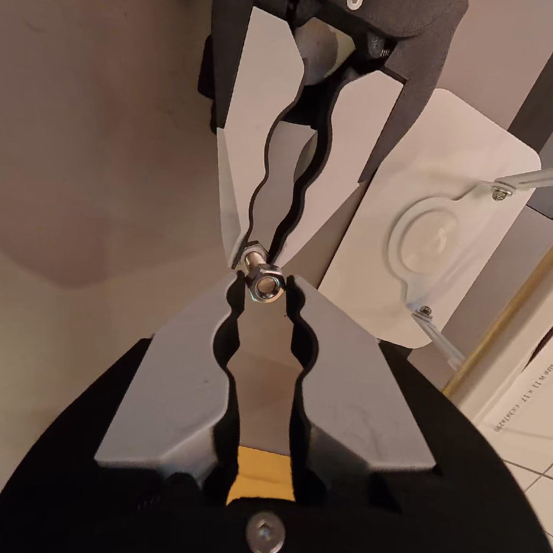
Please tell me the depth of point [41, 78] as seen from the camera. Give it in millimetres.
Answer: 234 mm
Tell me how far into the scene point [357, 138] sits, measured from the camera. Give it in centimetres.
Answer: 15.1 cm
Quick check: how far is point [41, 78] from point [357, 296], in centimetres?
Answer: 31.2 cm
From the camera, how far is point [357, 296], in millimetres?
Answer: 344 mm
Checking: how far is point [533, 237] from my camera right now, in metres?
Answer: 0.374 m
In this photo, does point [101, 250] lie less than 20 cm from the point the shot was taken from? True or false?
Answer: false
